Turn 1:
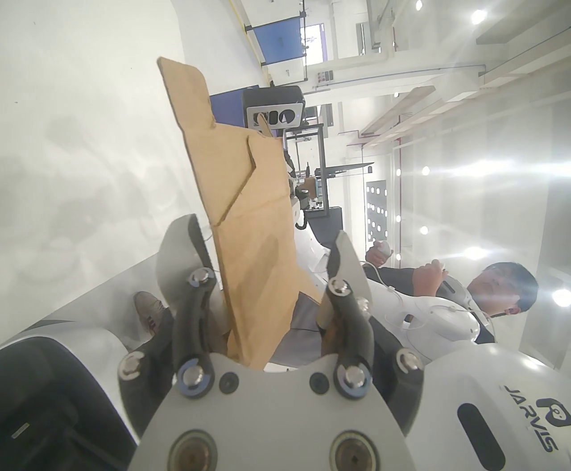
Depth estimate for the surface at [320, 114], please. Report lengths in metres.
6.51 meters
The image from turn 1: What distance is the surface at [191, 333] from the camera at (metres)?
0.07 meters
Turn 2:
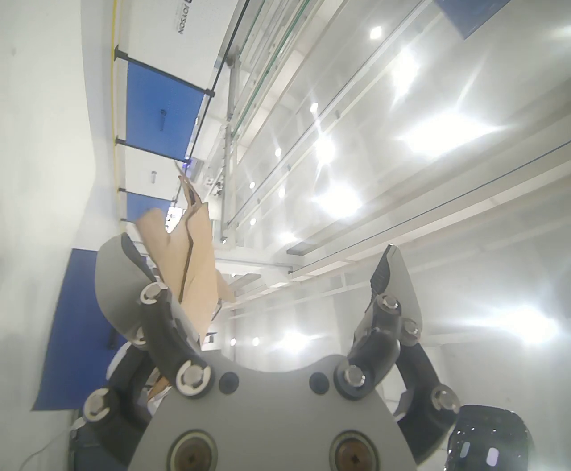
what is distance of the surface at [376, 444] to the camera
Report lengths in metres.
0.05 meters
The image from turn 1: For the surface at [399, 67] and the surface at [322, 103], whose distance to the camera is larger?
the surface at [322, 103]
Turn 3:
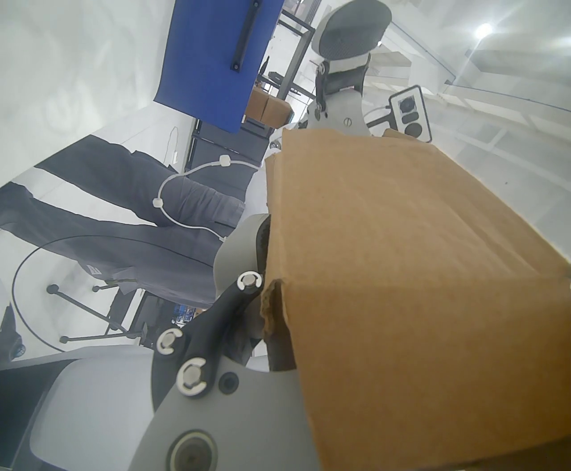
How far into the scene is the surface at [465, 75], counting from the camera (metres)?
4.18 meters
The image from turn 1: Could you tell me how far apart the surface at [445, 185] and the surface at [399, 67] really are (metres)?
3.04 meters
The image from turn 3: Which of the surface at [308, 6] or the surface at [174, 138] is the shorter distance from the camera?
the surface at [174, 138]
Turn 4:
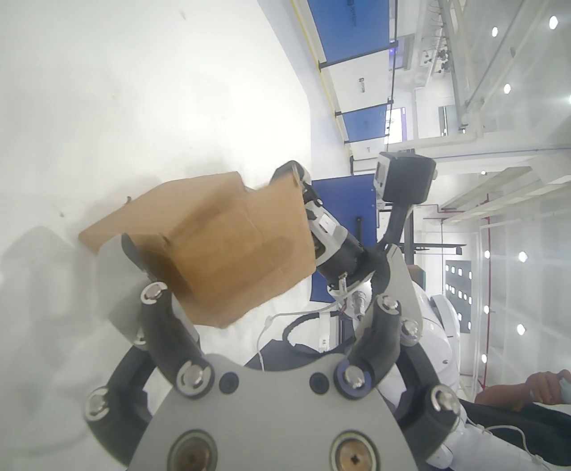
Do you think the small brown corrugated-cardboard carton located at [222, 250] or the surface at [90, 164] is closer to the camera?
the small brown corrugated-cardboard carton located at [222, 250]
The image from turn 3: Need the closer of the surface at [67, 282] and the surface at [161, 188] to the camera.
the surface at [161, 188]
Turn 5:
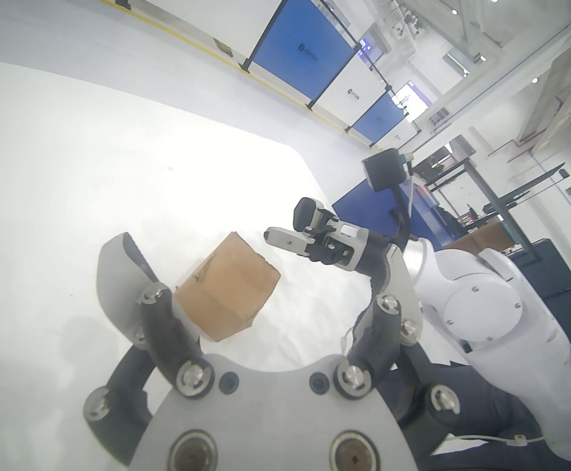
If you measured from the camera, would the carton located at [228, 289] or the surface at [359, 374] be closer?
the surface at [359, 374]
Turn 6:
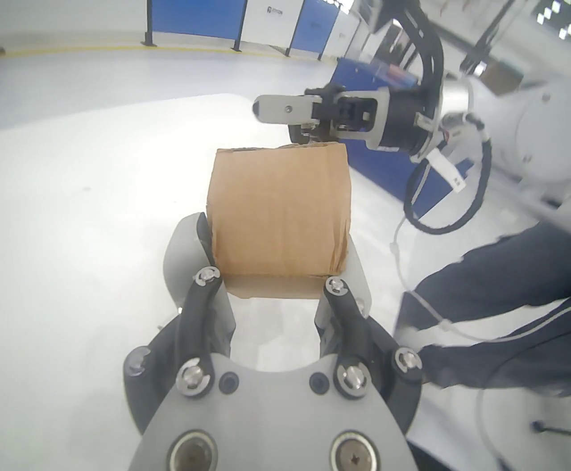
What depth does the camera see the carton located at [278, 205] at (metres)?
0.12 meters
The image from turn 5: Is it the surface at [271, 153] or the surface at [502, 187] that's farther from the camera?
the surface at [502, 187]
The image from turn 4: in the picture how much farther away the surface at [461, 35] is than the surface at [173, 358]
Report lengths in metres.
4.02 meters
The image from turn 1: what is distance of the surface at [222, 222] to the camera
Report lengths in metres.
0.10 meters
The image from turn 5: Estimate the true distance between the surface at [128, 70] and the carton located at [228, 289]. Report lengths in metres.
2.02 meters
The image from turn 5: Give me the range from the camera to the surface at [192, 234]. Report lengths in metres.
0.32 meters
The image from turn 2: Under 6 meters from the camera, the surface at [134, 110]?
yep
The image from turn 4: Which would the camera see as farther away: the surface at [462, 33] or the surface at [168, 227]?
the surface at [462, 33]
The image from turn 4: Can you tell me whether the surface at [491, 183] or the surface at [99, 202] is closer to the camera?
the surface at [99, 202]
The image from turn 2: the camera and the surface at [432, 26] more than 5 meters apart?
nope
